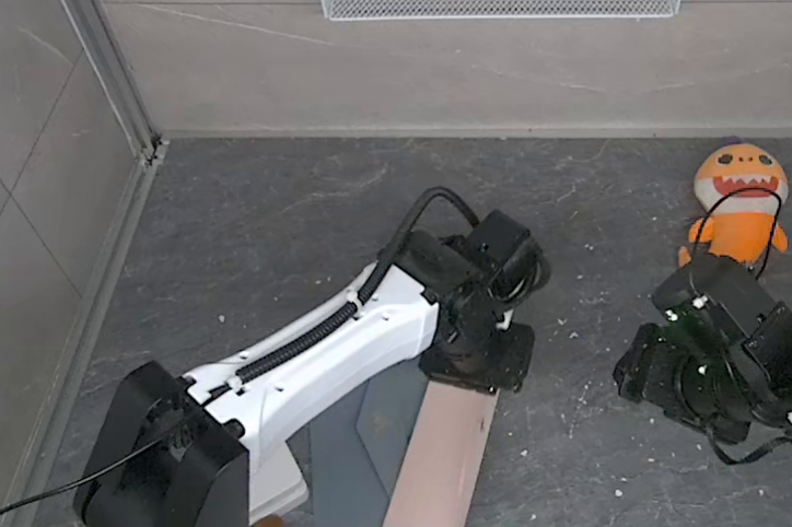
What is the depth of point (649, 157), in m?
1.212
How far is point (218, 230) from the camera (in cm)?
111.7
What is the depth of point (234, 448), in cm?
44.9
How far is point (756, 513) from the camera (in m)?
0.875
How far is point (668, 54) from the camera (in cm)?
116.6
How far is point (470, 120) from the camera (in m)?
1.262
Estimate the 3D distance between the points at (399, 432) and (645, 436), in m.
0.285
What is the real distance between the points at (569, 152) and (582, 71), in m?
0.123
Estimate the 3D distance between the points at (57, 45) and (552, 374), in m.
0.767
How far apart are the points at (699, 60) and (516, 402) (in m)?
0.565
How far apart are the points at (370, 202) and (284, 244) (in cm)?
13.5
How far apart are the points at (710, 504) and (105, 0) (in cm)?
100.4
